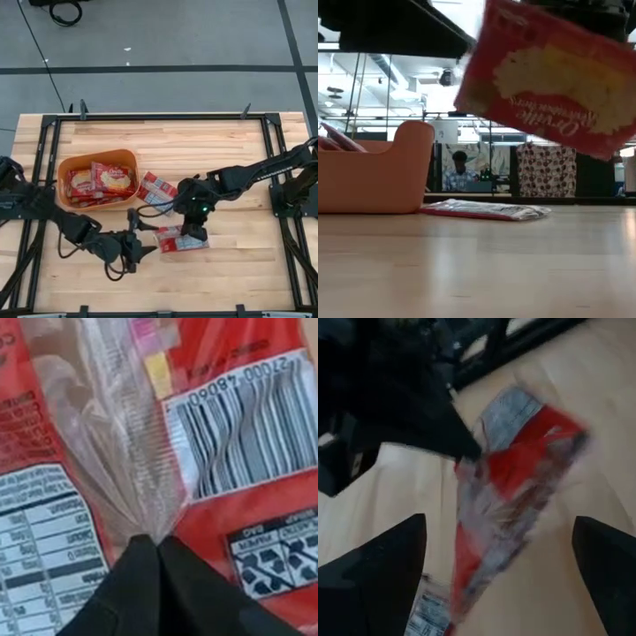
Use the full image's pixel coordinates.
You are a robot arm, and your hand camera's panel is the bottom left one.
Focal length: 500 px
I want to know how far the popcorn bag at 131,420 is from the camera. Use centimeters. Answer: 11.2 centimeters.
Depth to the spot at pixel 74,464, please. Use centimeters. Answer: 11.2 centimeters.
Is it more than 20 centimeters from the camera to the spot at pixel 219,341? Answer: No.
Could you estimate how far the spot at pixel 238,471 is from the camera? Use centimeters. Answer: 11.3 centimeters.
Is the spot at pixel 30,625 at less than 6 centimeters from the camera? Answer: No.
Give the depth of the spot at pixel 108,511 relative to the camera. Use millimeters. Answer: 112 millimeters.
